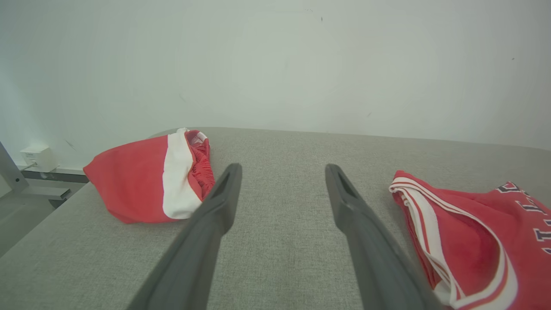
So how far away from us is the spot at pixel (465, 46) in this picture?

About 53.7 cm.

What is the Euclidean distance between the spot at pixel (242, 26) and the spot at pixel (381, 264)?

I'd say 63.3 cm.

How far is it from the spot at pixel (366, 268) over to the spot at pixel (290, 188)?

Estimated: 22.5 cm.

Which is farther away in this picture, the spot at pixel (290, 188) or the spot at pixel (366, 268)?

The farther one is the spot at pixel (290, 188).

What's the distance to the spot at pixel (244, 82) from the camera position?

The camera is 60.7 cm from the spot at pixel (244, 82).

